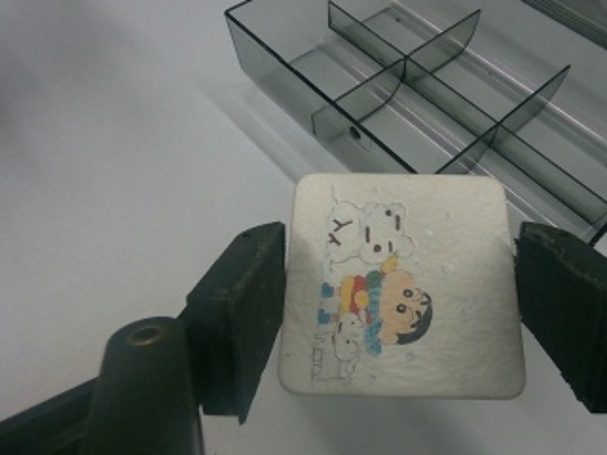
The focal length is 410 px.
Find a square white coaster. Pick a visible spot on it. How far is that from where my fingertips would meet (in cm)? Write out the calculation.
Where the fingertips would meet: pixel (397, 258), depth ~ 11.2 cm
Square white coaster: pixel (401, 325), depth ~ 8.6 cm
Ahead = object depth - fingertip depth = 8.6 - 11.2 = -2.6 cm
Right of the fingertips ~ -0.1 cm
Down from the fingertips ~ 1.2 cm
Distance = sqrt(ahead**2 + right**2 + down**2) = sqrt((-2.6)**2 + (-0.1)**2 + 1.2**2) = 2.9 cm
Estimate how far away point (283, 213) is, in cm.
18.9
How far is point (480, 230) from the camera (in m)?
0.09
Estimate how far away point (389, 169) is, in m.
0.16
